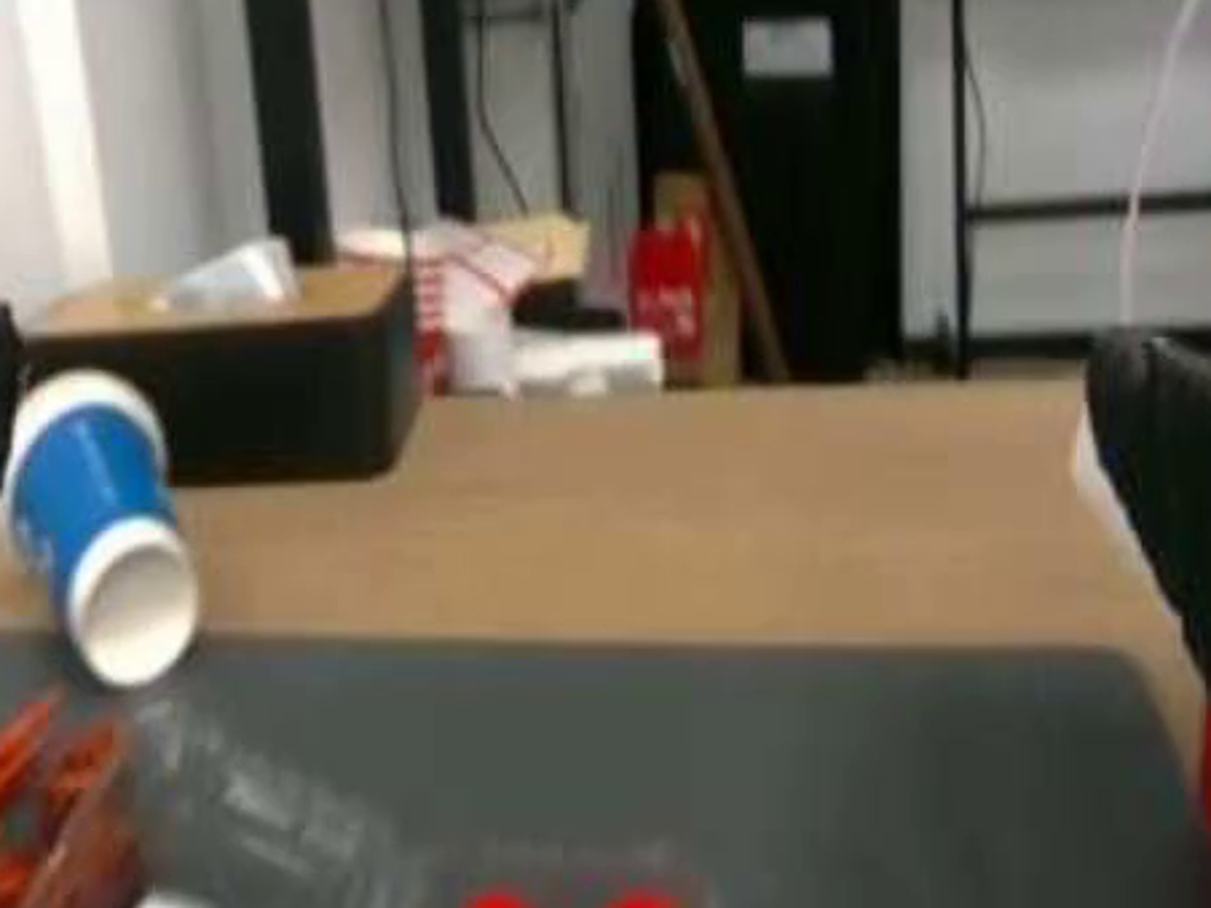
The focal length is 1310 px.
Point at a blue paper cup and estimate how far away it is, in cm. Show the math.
Pixel: (89, 512)
Opposite edges: (18, 549), (171, 512)
Size in the image = √((171 − 18)² + (549 − 512)²) = 157 px
Actual size ≈ 7.9 cm
Distance = focal length × actual size ÷ size in the image = 1310 × 7.9 ÷ 157 = 65.9 cm
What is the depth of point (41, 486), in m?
0.637
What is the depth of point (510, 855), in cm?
45.7
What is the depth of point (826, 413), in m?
0.772
